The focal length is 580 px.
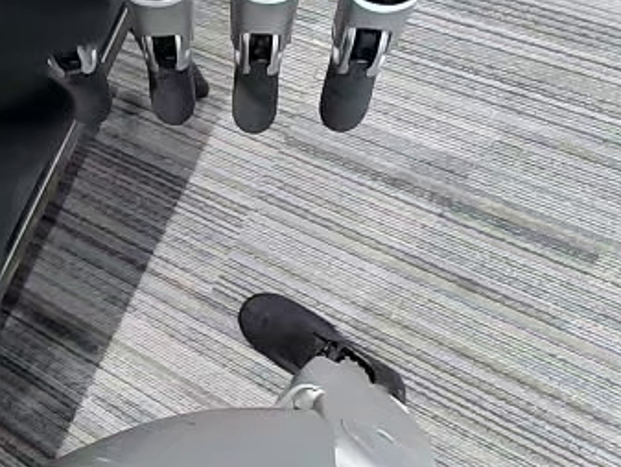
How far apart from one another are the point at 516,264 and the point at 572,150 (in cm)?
12.4

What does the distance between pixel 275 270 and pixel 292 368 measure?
0.359 feet

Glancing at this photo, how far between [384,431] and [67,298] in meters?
0.472

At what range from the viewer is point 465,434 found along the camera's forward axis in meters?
0.591

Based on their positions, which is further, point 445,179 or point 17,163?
point 445,179

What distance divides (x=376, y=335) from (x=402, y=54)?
0.998 ft

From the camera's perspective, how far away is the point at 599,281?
60.2cm

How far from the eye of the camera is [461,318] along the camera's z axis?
61.1 centimetres

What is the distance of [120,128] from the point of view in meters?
0.699

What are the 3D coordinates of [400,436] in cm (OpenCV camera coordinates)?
(5.1, 12.0, 35.3)

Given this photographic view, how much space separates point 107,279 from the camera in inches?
26.30

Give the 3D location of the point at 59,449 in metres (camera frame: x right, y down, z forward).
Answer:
(-0.294, 0.255, 0.641)

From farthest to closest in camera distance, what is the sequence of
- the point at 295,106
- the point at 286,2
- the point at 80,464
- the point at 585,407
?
1. the point at 295,106
2. the point at 585,407
3. the point at 286,2
4. the point at 80,464

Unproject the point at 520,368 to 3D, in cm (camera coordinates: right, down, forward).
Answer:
(19.6, 13.0, 59.7)

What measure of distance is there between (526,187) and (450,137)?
0.088 metres

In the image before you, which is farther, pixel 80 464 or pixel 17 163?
pixel 80 464

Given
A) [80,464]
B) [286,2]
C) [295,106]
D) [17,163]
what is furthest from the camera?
[295,106]

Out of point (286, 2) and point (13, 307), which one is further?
point (13, 307)

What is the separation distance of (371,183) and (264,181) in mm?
117

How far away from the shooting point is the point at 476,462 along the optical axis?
0.585 metres

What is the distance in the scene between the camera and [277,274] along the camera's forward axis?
2.108 ft

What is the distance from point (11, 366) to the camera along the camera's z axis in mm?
667

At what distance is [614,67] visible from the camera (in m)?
0.636
